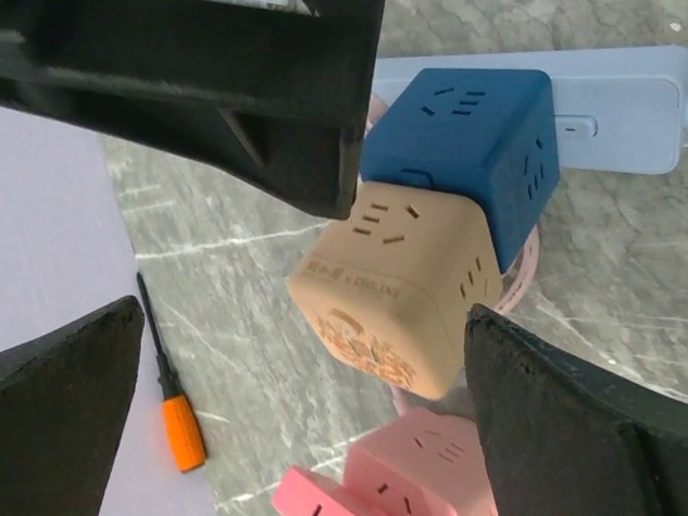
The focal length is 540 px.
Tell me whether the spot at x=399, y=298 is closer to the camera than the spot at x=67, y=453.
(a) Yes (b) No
b
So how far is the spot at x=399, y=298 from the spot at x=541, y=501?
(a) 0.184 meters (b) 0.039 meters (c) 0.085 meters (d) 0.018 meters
c
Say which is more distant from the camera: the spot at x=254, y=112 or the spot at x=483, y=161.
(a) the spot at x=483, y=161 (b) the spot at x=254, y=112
a
